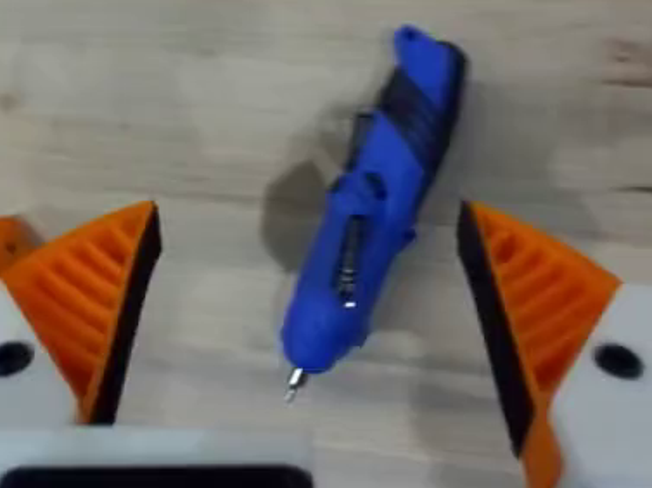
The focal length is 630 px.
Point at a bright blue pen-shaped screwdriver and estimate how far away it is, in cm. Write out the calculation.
Position in the image: (374, 194)
Edges: (310, 375), (436, 40)
Apparent size = √((436 - 310)² + (375 - 40)²) = 358 px
Real size ≈ 20.0 cm
Depth = focal length · real size / apparent size = 630 · 20.0 / 358 = 35.2 cm
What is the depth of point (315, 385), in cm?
39.7
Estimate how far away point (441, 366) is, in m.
0.390
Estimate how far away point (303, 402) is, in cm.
39.9
